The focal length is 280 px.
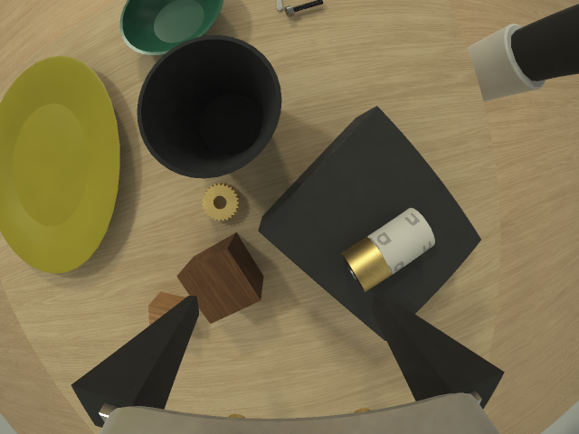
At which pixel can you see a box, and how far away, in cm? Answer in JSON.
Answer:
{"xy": [361, 205], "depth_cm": 19.9}

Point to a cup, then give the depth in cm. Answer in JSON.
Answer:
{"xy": [209, 107], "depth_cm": 23.2}

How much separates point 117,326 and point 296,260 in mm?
249

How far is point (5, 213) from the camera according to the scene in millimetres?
226

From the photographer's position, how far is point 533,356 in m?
1.498

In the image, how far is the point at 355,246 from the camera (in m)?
0.186

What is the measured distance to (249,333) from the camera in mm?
281

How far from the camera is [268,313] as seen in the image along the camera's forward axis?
27.7 cm

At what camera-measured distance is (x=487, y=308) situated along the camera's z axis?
0.294m

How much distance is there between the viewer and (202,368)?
0.289 m

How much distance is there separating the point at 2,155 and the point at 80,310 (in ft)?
0.778

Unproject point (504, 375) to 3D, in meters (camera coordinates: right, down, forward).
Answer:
(1.760, 1.275, 1.498)

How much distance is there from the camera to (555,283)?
136.2 cm

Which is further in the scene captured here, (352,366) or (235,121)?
(352,366)

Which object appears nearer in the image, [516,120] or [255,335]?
[255,335]

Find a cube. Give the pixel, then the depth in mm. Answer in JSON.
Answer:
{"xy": [223, 278], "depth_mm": 213}

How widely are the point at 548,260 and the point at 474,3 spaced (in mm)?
1722

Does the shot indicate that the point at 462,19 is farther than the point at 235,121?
Yes

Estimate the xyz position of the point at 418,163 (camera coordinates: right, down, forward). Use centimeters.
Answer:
(9.9, -4.1, 19.4)

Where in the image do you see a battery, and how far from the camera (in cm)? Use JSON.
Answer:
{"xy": [389, 249], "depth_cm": 17.3}

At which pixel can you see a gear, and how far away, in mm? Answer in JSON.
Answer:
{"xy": [213, 205], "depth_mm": 240}

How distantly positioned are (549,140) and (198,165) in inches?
80.08

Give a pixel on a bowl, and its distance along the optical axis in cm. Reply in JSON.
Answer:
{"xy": [166, 23], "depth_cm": 21.1}
